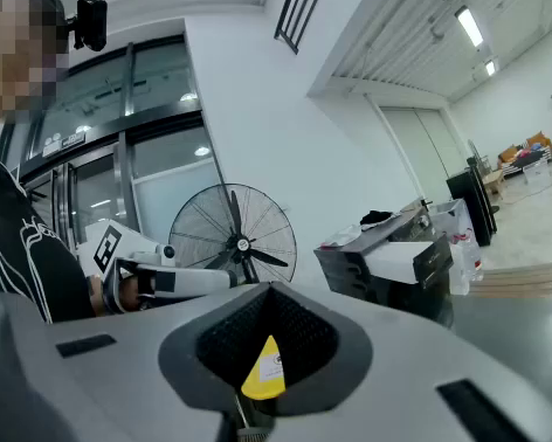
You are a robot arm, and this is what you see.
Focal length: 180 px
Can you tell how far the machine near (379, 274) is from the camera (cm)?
Approx. 69.6 cm

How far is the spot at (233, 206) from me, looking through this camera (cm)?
Approx. 105.6 cm

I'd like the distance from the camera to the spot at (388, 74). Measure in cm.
Approx. 199.1 cm

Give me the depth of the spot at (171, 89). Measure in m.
Approx. 1.789 m

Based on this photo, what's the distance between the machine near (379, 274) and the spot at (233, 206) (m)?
Approx. 0.853 m

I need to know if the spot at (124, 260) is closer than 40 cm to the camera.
Yep

